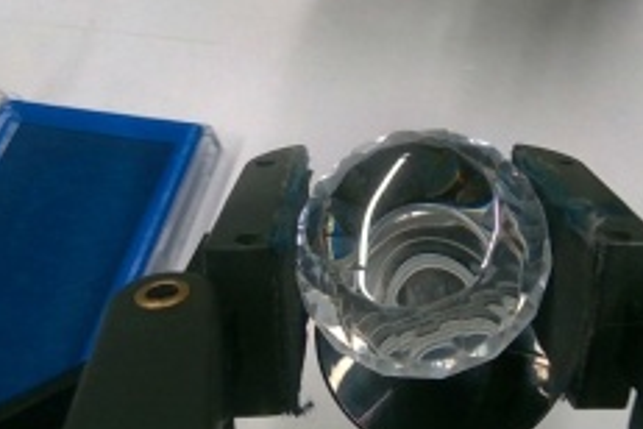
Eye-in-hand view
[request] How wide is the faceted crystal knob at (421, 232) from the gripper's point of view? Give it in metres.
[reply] 0.037 meters
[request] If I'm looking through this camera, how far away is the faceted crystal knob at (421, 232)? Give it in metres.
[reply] 0.090 meters
